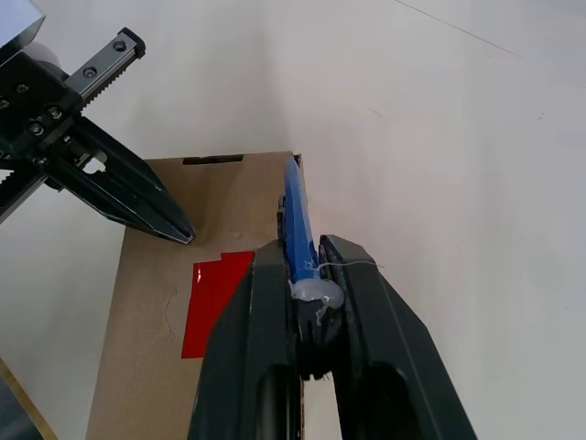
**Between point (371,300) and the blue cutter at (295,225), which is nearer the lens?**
point (371,300)

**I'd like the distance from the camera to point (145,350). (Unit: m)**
0.144m

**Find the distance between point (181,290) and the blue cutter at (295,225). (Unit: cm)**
8.3cm

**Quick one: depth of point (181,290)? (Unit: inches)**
6.0in

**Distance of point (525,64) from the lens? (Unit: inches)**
10.2in

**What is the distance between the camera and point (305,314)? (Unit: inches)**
2.6in

